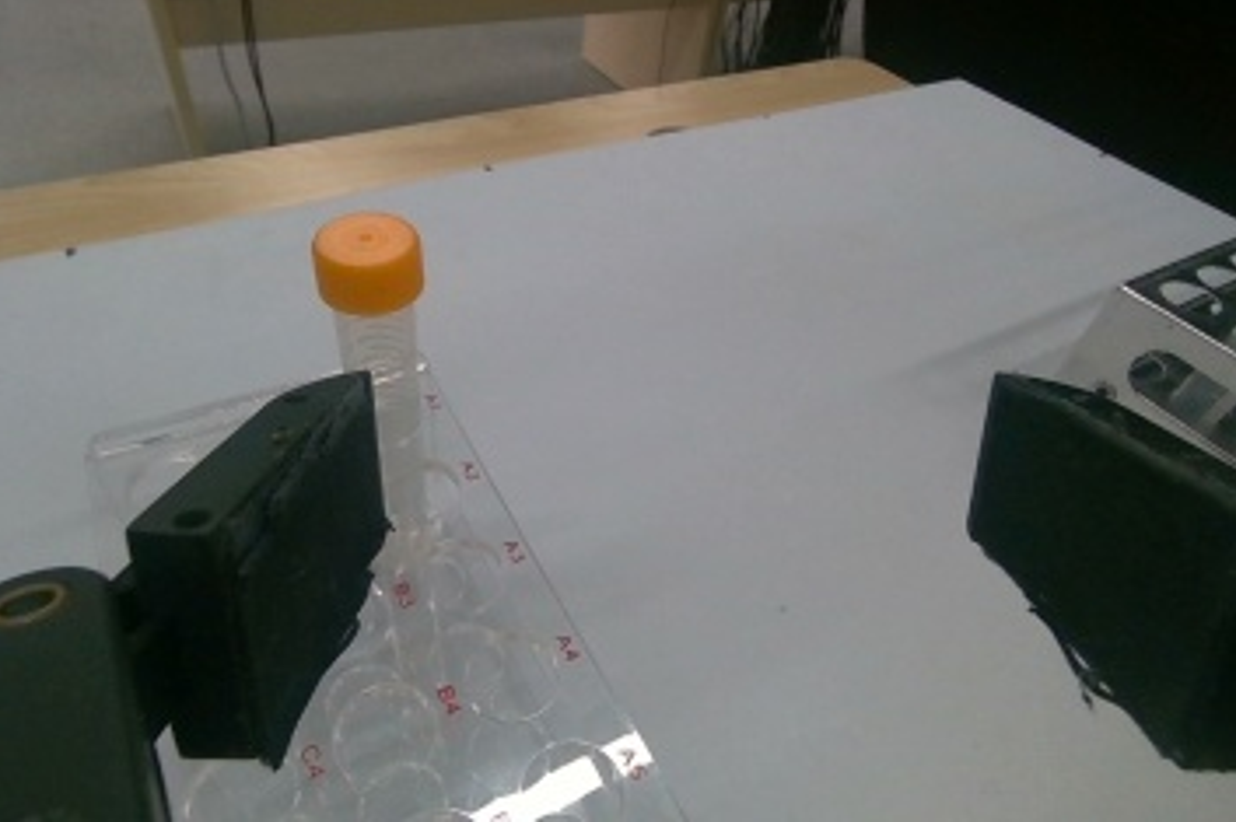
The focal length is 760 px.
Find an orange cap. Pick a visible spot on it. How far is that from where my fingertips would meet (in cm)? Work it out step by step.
Where the fingertips would meet: at (666, 416), depth ~ 11.2 cm
Orange cap: at (369, 250), depth ~ 14.5 cm
Forward = object depth - fingertip depth = 14.5 - 11.2 = 3.3 cm
Right of the fingertips ~ -5.4 cm
Down from the fingertips ~ -3.1 cm
Total distance = sqrt(forward**2 + right**2 + down**2) = sqrt(3.3**2 + (-5.4)**2 + (-3.1)**2) = 7.0 cm
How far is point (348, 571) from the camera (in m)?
0.084
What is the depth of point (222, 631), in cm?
6.5
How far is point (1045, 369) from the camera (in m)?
0.336
